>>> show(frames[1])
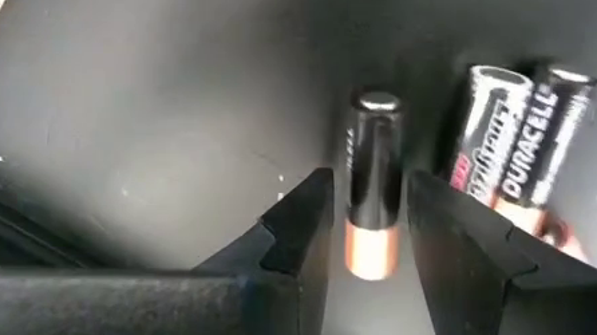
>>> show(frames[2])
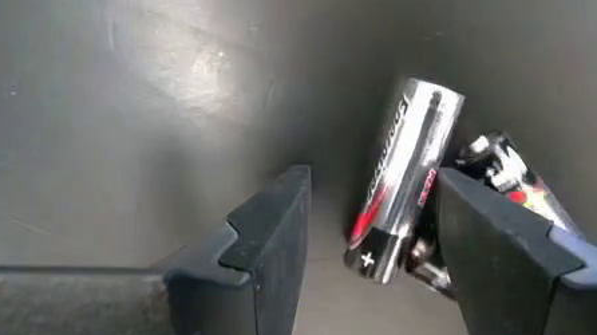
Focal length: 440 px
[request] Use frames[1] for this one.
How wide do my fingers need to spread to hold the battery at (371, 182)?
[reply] 13 mm
